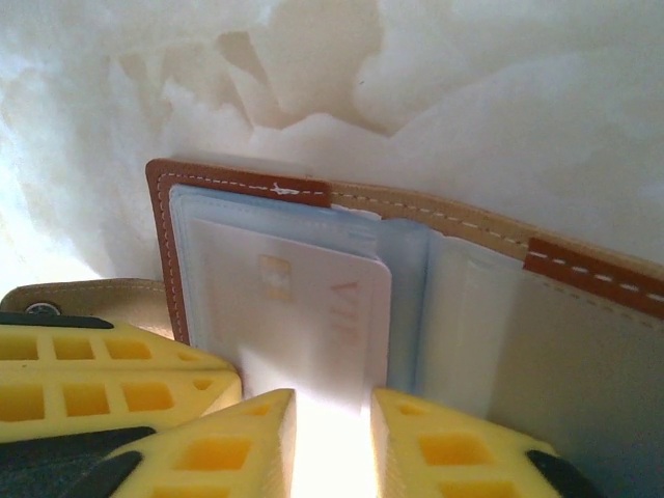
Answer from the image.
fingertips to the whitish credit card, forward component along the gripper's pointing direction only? 0.4 in.
